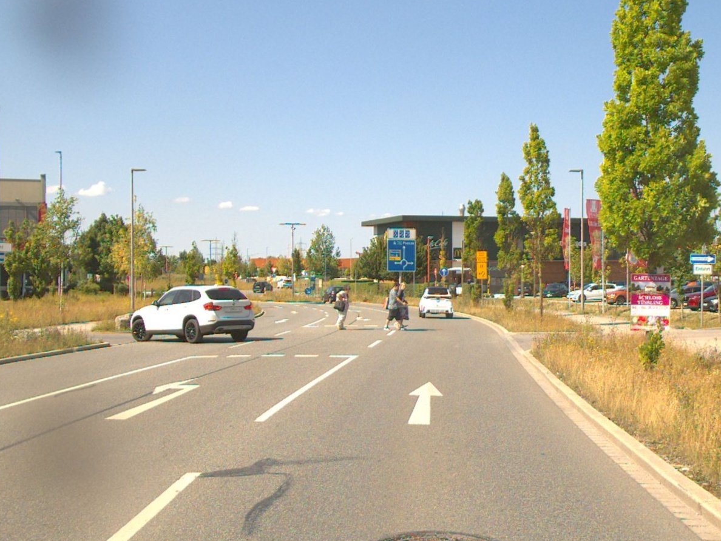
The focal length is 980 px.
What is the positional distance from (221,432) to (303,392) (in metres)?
3.86

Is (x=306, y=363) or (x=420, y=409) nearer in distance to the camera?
(x=420, y=409)

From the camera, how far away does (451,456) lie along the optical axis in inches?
345

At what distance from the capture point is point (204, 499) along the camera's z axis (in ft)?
23.0

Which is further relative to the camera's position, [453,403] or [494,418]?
[453,403]

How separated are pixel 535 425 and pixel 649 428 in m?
1.37

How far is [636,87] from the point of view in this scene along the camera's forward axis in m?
14.9

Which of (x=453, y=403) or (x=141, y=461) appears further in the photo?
(x=453, y=403)

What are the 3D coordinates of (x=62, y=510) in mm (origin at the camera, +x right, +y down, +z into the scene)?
(-2019, 1556, 6766)

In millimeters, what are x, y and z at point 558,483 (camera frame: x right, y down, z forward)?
(1545, 1583, 7568)

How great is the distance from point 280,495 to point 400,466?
140 centimetres

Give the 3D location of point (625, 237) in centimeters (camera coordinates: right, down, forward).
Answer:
(417, -50, 1524)

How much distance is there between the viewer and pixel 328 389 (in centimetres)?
1455

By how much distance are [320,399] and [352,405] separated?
0.71m

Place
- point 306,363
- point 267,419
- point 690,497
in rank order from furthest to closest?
point 306,363, point 267,419, point 690,497

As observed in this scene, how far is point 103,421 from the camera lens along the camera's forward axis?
11144 millimetres

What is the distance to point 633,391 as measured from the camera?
10891 mm

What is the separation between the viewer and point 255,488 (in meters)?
7.43

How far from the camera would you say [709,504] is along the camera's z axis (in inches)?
257

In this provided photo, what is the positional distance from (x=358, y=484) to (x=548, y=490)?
1.45 m

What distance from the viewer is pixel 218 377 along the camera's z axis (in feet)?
53.8

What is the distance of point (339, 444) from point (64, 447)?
102 inches

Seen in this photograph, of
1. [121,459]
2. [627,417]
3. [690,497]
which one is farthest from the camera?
[627,417]
